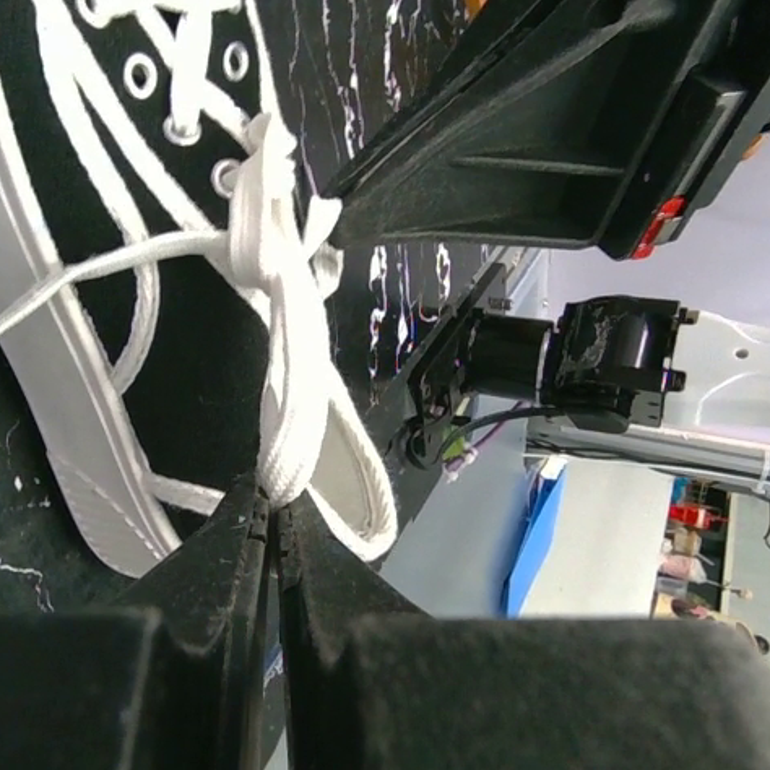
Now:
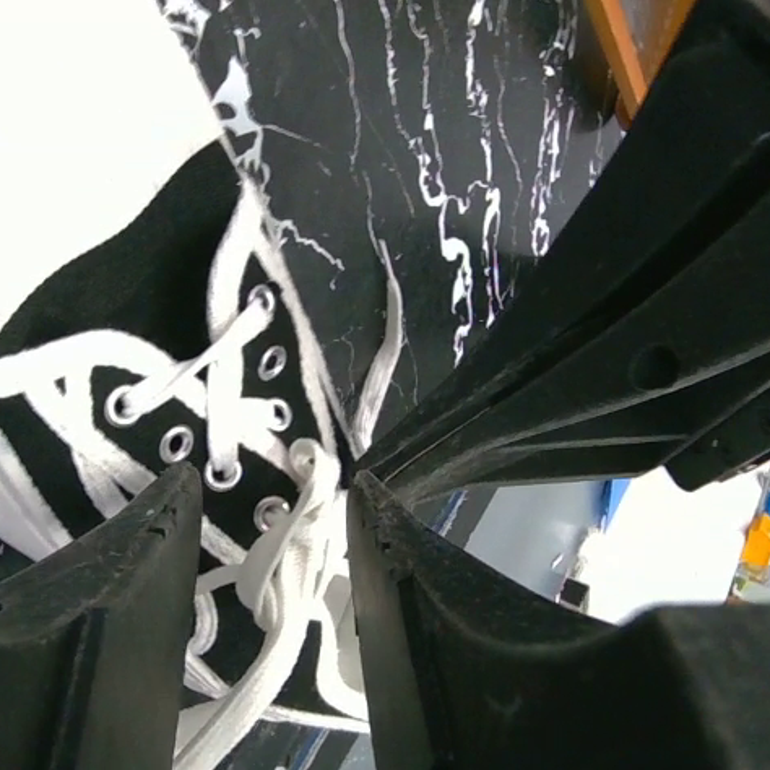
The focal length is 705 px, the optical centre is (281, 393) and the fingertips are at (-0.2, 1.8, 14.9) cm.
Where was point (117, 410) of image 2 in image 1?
[88, 4]
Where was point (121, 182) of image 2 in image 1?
out of view
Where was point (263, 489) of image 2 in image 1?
[221, 153]
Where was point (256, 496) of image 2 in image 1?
[214, 157]
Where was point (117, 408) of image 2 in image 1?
[88, 3]
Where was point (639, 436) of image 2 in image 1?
[580, 163]
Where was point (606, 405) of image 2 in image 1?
[566, 54]
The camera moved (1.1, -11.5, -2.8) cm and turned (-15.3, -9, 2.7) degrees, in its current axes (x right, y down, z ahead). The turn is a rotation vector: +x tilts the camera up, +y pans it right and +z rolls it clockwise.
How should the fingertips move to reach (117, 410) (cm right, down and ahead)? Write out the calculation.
Match in image 1: (88, 4)
Lens distortion: small
Corrected for the turn = (88, 4) rotated by (15.3, 9, -2.7) degrees = (150, -260)
Shift in y = -260 − 410 = -670 px
Pixels from centre = -260 − 393 = -653 px
Depth = (focal length × move down − pixels from centre × move ahead) ÷ shift = (705 × (-11.5) − (-653) × (-2.8)) ÷ (-670) = (-8107.5 − 1828.4) ÷ (-670) = -9935.9 ÷ (-670) = 14.8 cm
Right of the camera = (x − centre x) × depth ÷ focal length = (117 − 281) × 14.8 ÷ 705 = -3.4 cm
Down from the camera = (y − centre y) × depth ÷ focal length = (410 − 393) × 14.8 ÷ 705 = 0.4 cm
Offset = (right, down, depth) − fingertips = (-3.4, 0.4, 14.8) − (-0.2, 1.8, 14.9) = (-3.2, -1.4, -0.1) cm
Is that point where the fingertips would close? maybe
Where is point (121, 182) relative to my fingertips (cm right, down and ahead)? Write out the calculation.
Match in image 1: out of view, so can't triangulate
Depth by eye ≈ 13.2 cm
Right of the camera = (x − centre x) × depth ÷ focal length = (121 − 281) × 13.2 ÷ 705 = -3.0 cm
Down from the camera = (y − centre y) × depth ÷ focal length = (182 − 393) × 13.2 ÷ 705 = -4.0 cm
Offset = (right, down, depth) − fingertips = (-3.0, -4.0, 13.2) − (-0.2, 1.8, 14.9) = (-2.8, -5.8, -1.7) cm
Is that point where the fingertips would close? no
